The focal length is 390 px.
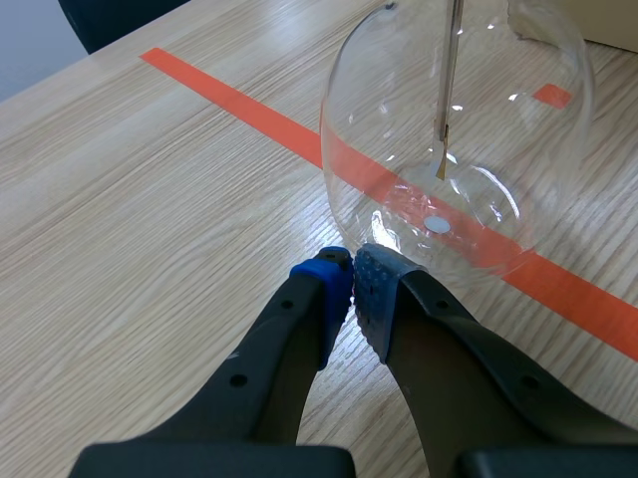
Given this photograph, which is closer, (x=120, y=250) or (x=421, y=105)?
(x=120, y=250)

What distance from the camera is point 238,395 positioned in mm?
64

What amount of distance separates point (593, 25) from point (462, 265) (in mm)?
190

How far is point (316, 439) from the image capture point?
0.139 metres

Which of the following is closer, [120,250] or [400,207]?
[400,207]

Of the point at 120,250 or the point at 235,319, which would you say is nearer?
the point at 235,319

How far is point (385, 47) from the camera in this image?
28.5 centimetres

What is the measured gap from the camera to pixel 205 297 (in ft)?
0.608

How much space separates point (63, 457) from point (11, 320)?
0.289 ft

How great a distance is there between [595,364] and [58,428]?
0.687 feet

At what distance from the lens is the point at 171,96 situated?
11.97 inches

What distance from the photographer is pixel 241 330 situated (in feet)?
0.562

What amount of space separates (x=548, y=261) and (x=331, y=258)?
103 millimetres

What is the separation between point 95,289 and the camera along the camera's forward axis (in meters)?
0.202

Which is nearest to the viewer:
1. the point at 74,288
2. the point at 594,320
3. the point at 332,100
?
the point at 594,320

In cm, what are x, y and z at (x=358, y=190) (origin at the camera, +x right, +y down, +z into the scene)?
(1.9, -3.0, 20.5)

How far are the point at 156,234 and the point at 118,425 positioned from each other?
10.0cm

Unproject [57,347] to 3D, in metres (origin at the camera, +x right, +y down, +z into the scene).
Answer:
(-0.126, 0.048, 0.185)

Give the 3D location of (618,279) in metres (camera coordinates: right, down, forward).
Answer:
(0.116, 0.013, 0.152)

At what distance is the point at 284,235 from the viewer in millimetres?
198

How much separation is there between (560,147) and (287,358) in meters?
0.191

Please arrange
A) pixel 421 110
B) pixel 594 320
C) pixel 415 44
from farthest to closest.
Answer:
pixel 415 44 → pixel 421 110 → pixel 594 320

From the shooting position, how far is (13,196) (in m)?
0.266
